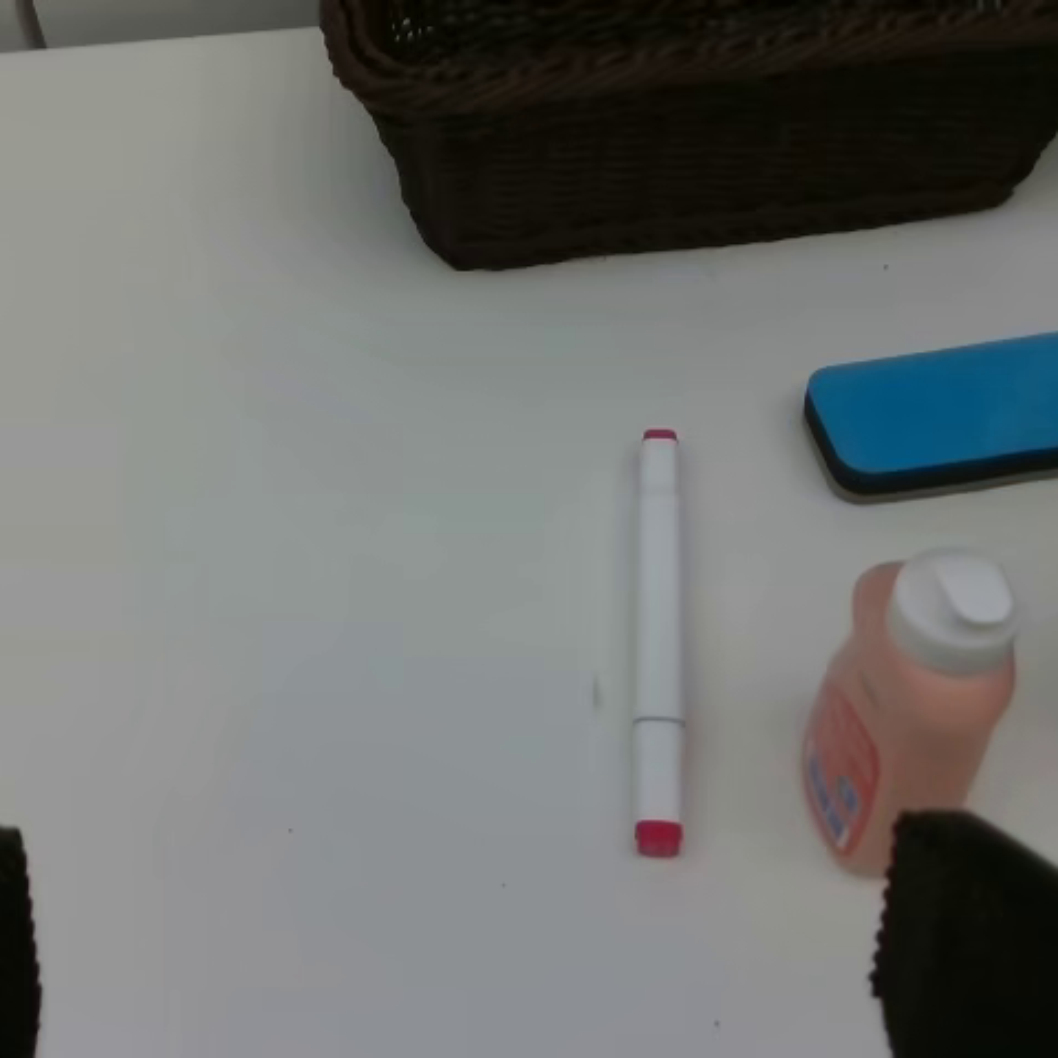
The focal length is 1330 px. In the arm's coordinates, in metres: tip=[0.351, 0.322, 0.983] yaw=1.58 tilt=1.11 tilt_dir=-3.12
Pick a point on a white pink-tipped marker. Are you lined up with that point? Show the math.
White pink-tipped marker: pixel (660, 638)
Spot straight below the gripper: below the image
Error right in the image ≈ 0.067 m
Error up in the image ≈ 0.183 m
Image right, in the arm's axes = (cos(yaw), sin(yaw)) = (cos(1.58), sin(1.58)) = (-0.009, 1.000)
Image up, in the arm's axes = (-sin(yaw), cos(yaw)) = (-1.000, -0.009)
Move = error right · image right + error up · image up = 0.067 · (-0.009, 1.000) + 0.183 · (-1.000, -0.009) = (-0.184, 0.065) m
Goal = tip + move = (0.351, 0.322) + (-0.184, 0.065) = (0.167, 0.387) m
Length of the move = √((-0.184)² + 0.065²) = 0.195 m
Lined up (within 0.02 m)? 0.195 ≥ 0.02, so no
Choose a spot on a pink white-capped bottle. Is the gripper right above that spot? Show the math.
Pink white-capped bottle: pixel (911, 708)
Spot straight below the gripper: below the image
Error right in the image ≈ 0.106 m
Error up in the image ≈ 0.110 m
Image right, in the arm's axes = (cos(yaw), sin(yaw)) = (cos(1.58), sin(1.58)) = (-0.009, 1.000)
Image up, in the arm's axes = (-sin(yaw), cos(yaw)) = (-1.000, -0.009)
Move = error right · image right + error up · image up = 0.106 · (-0.009, 1.000) + 0.110 · (-1.000, -0.009) = (-0.111, 0.105) m
Goal = tip + move = (0.351, 0.322) + (-0.111, 0.105) = (0.240, 0.427) m
Length of the move = √((-0.111)² + 0.105²) = 0.153 m
Lined up (within 0.02 m)? 0.153 ≥ 0.02, so no
